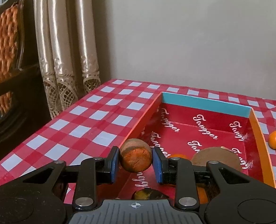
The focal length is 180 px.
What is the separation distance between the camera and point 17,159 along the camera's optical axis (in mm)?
234

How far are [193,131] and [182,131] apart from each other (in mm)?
20

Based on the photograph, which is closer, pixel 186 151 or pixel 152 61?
pixel 186 151

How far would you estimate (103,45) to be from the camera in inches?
23.00

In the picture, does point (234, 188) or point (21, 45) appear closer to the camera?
point (234, 188)

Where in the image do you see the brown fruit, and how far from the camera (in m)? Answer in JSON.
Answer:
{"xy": [214, 155], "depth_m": 0.164}

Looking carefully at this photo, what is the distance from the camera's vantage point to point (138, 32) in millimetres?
517

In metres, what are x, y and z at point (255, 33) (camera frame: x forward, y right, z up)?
(0.376, 0.332, 0.218)

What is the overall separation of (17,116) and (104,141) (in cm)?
49.9

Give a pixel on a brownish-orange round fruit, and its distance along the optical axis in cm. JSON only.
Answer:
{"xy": [135, 155], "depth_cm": 13.4}

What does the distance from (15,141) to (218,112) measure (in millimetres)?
653

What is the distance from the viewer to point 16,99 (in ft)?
1.860

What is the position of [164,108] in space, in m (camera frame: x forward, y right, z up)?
(0.317, 0.048, 0.007)

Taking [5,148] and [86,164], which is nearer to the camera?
[86,164]

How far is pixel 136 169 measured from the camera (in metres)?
0.134

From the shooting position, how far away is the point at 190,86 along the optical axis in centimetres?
53.3

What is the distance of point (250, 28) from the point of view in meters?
0.377

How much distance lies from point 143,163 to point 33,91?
618 mm

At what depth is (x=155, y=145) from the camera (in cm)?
26.9

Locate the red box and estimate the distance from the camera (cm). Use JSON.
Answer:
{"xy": [256, 135], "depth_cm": 21.1}
